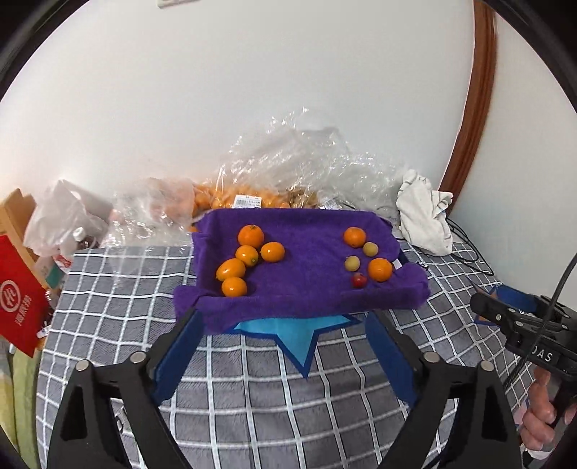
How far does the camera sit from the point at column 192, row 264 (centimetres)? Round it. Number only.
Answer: 33
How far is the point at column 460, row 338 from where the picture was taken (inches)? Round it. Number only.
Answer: 10
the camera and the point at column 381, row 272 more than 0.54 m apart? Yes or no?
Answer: No.
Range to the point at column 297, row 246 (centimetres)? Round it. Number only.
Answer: 38
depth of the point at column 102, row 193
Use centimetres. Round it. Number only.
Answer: 44
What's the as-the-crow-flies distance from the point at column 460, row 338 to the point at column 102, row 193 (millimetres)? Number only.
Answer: 855
